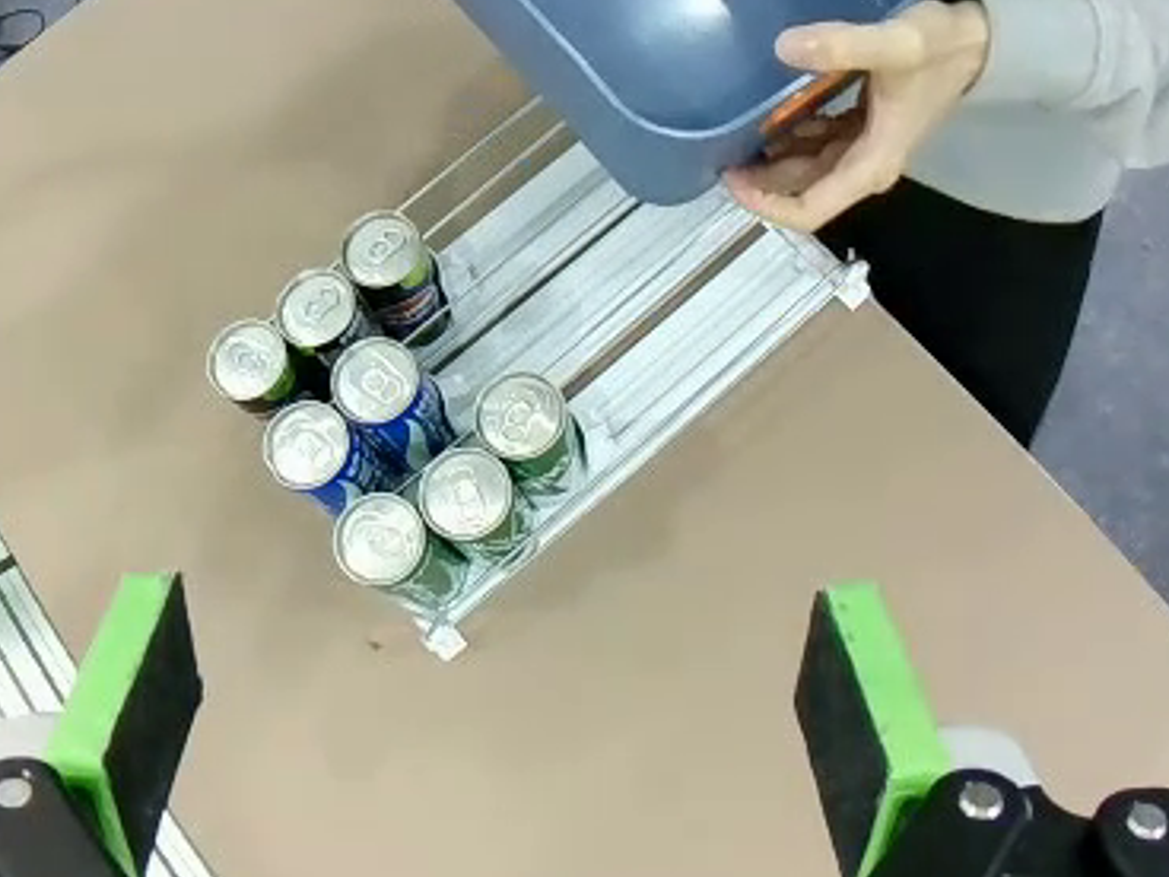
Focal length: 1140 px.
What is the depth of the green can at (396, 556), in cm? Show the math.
True size ≈ 4.6 cm
Edges: (367, 587), (425, 528)
Size in pixels = sqrt((425 - 367)^2 + (587 - 528)^2) = 83 px
Depth = focal length * true size / size in pixels = 1140 * 4.6 / 83 = 63.2 cm
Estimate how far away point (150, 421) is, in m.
0.82
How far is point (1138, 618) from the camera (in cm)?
64.5
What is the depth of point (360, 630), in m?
0.74
